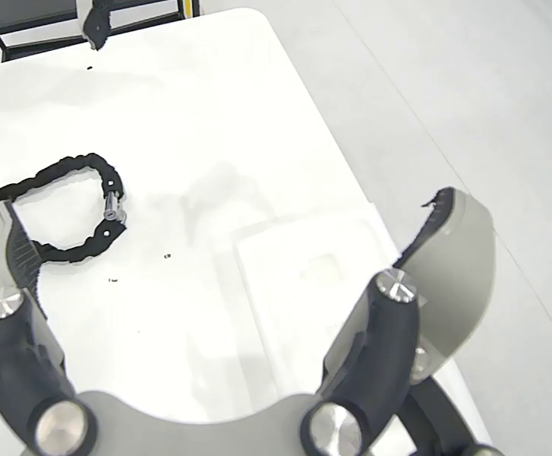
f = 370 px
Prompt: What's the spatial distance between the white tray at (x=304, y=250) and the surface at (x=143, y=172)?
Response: ~0.272 m

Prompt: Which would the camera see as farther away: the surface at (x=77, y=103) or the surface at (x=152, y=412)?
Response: the surface at (x=77, y=103)

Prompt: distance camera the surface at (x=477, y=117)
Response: ~1.452 m

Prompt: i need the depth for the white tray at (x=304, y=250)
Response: ~0.499 m

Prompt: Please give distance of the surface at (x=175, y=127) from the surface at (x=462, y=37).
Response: ~1.574 m

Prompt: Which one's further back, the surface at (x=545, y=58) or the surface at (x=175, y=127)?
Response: the surface at (x=545, y=58)

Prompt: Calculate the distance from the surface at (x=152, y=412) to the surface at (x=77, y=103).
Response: ~0.494 m

